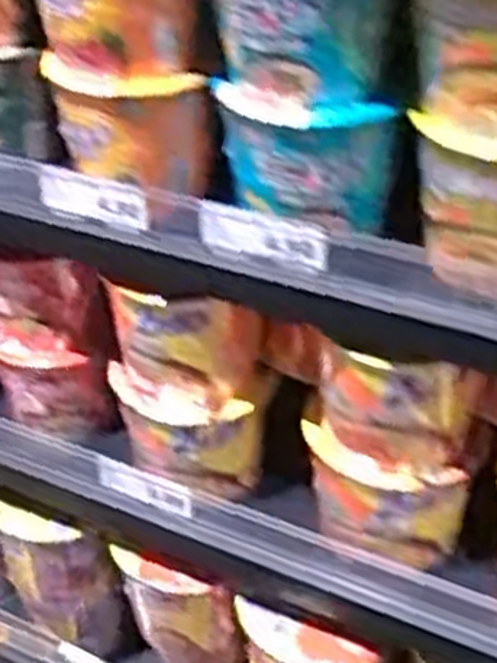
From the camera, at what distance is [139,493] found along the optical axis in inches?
36.84

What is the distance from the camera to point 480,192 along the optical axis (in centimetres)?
65.8

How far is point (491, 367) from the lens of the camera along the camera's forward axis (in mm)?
682

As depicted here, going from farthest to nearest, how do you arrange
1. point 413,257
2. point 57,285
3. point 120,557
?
point 120,557 > point 57,285 > point 413,257

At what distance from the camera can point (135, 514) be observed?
943mm

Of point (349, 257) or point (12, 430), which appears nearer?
point (349, 257)

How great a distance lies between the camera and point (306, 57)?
0.667 metres

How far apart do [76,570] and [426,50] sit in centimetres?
63.3

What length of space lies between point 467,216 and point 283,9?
0.173m

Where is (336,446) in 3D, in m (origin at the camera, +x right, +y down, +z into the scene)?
(0.067, 0.087, 0.828)

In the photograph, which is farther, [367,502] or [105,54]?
[367,502]

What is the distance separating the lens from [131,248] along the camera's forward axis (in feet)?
2.544

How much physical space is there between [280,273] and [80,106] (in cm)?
18.4

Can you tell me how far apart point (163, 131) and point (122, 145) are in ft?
0.103

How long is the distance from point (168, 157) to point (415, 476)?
29.3 centimetres

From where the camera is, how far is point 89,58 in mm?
726

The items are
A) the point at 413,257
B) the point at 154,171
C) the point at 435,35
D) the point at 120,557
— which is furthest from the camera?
the point at 120,557

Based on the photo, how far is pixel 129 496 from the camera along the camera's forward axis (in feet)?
3.087

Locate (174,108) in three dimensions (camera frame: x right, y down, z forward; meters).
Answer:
(-0.052, -0.157, 0.741)

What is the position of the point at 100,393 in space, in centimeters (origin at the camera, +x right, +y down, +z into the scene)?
(-13.5, 5.7, 96.9)

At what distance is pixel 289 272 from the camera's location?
728 mm

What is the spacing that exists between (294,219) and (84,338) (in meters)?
0.284
